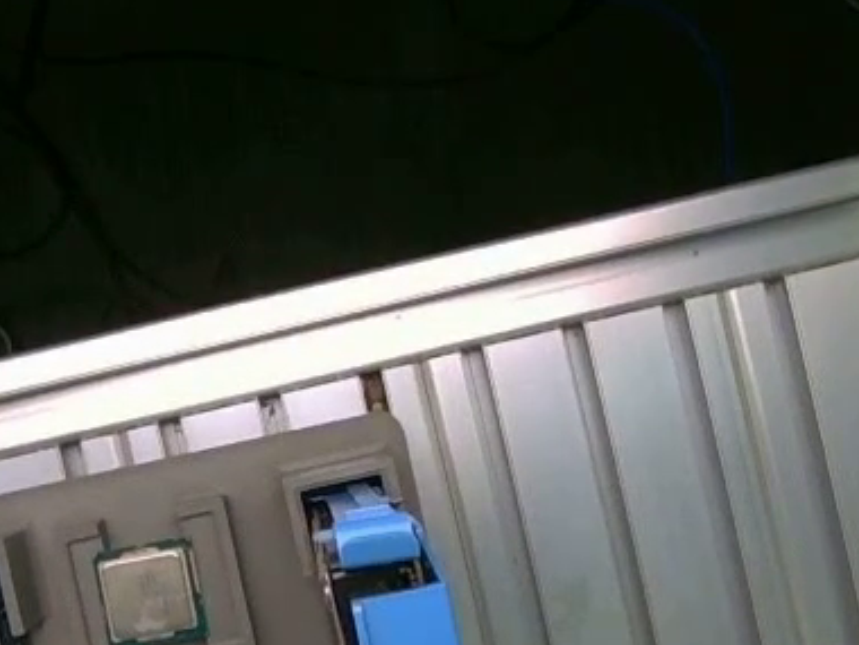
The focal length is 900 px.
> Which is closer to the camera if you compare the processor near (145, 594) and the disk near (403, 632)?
That's the disk.
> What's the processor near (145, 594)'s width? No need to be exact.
About 3 cm.
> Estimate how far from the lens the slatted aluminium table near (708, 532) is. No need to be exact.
About 34 cm.
